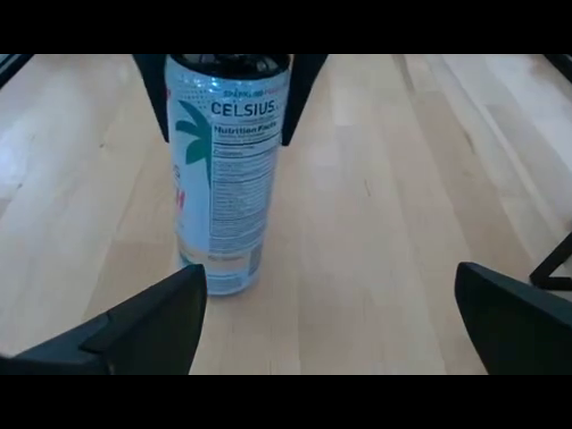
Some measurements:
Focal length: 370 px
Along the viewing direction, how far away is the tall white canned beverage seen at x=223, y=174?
0.187 metres
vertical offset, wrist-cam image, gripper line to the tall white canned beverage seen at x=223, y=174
Up by 0.011 metres
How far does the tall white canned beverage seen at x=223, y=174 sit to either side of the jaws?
Left by 0.048 metres
